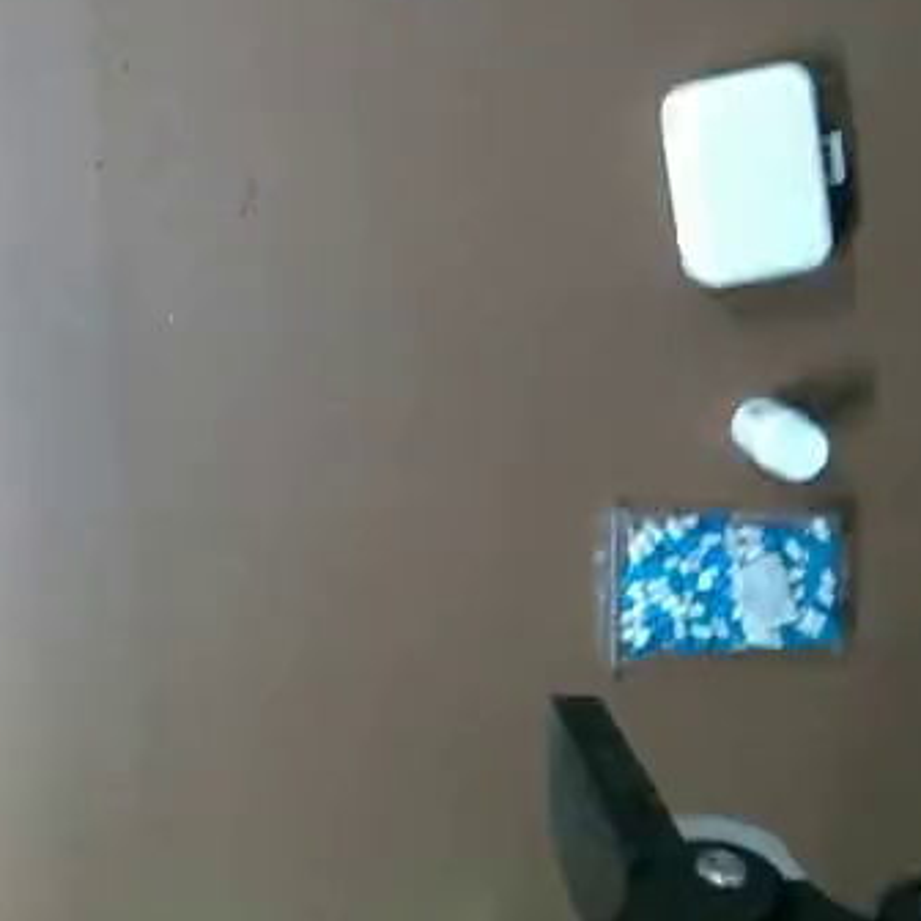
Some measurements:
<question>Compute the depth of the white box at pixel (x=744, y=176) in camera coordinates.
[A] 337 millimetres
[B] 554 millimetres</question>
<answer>B</answer>
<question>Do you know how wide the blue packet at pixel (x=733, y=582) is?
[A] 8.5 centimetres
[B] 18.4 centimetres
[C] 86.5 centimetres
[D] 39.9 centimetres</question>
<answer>A</answer>
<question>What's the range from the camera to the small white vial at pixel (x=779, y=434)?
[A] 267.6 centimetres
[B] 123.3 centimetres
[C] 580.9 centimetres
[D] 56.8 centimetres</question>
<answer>D</answer>
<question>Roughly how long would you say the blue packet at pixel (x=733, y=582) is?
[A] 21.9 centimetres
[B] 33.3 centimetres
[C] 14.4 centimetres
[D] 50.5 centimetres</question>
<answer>C</answer>
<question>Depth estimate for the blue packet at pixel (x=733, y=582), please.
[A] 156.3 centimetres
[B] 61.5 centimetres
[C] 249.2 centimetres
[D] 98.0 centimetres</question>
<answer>B</answer>
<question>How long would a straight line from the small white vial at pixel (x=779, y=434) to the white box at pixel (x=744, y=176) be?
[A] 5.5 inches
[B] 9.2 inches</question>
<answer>A</answer>
